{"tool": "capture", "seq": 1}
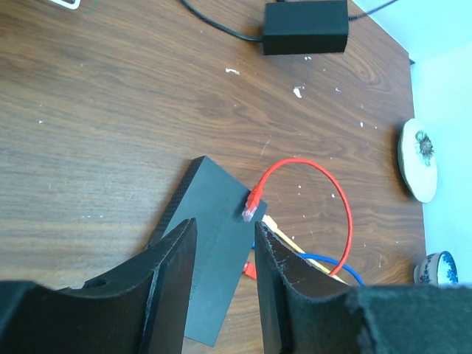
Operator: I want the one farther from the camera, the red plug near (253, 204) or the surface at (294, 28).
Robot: The surface at (294, 28).
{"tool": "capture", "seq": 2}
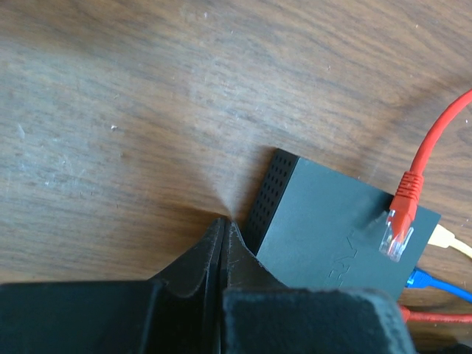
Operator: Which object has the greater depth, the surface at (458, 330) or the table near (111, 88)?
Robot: The surface at (458, 330).
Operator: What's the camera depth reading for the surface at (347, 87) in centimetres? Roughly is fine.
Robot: 15 cm.
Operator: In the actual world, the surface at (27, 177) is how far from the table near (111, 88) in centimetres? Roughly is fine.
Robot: 5 cm.
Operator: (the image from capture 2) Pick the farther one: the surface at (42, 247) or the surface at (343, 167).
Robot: The surface at (343, 167).
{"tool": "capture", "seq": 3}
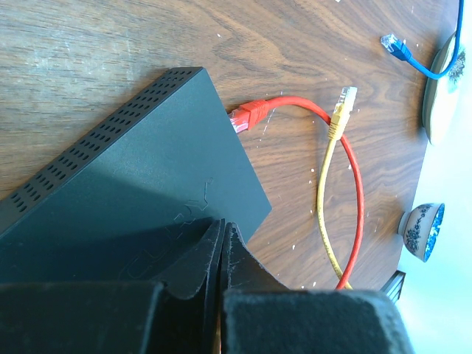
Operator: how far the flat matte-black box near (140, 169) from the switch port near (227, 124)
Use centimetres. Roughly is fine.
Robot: 5 cm.
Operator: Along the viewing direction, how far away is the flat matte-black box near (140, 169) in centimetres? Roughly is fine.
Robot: 11 cm.
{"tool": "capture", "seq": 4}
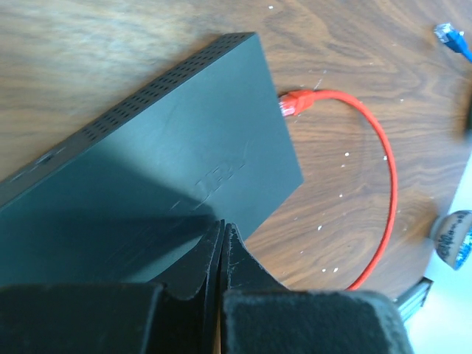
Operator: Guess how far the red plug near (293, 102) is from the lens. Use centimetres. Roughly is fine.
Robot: 18 cm.
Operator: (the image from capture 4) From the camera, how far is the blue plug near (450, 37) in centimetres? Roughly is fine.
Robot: 29 cm.
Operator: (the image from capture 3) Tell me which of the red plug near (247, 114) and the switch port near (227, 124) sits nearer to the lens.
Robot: The switch port.
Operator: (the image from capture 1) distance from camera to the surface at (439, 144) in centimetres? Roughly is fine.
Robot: 73 cm.
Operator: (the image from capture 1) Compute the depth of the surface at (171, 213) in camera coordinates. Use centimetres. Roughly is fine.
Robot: 27 cm.
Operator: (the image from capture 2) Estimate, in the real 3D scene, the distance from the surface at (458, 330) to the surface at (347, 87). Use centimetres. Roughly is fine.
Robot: 22 cm.
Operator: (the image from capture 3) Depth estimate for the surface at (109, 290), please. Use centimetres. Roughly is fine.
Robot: 3 cm.
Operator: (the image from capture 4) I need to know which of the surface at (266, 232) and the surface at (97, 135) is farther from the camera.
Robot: The surface at (266, 232).
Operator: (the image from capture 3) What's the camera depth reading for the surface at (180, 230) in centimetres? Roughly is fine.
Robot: 13 cm.
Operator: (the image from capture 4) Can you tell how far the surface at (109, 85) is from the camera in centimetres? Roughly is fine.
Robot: 12 cm.
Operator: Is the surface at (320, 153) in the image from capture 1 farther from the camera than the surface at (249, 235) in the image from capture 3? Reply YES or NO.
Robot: YES.
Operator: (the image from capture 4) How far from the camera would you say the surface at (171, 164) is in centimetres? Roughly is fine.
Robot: 13 cm.
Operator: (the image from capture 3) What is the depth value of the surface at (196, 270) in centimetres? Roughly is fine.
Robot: 8 cm.
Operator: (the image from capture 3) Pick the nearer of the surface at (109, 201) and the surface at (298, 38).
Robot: The surface at (109, 201).
